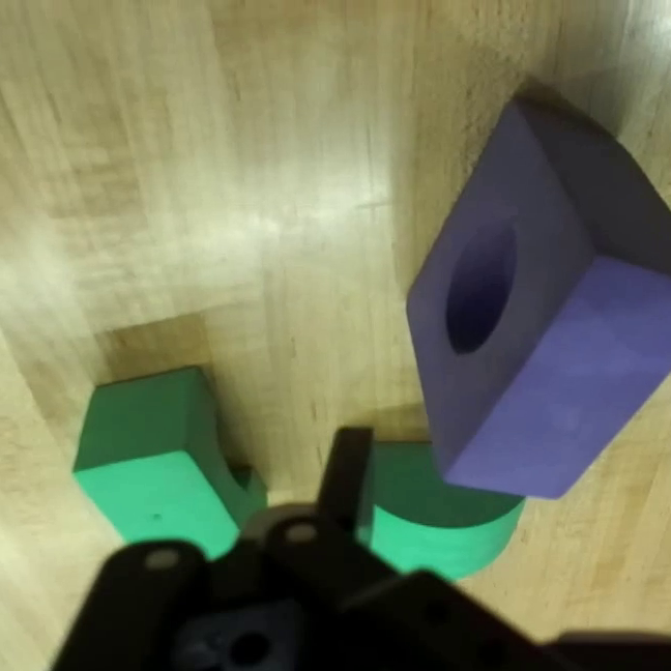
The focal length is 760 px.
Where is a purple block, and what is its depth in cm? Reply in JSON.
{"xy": [570, 296], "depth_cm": 16.1}
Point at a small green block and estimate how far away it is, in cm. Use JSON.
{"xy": [155, 477], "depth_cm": 23.5}
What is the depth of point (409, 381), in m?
0.278
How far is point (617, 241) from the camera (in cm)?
16.1
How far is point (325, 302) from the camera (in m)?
0.247
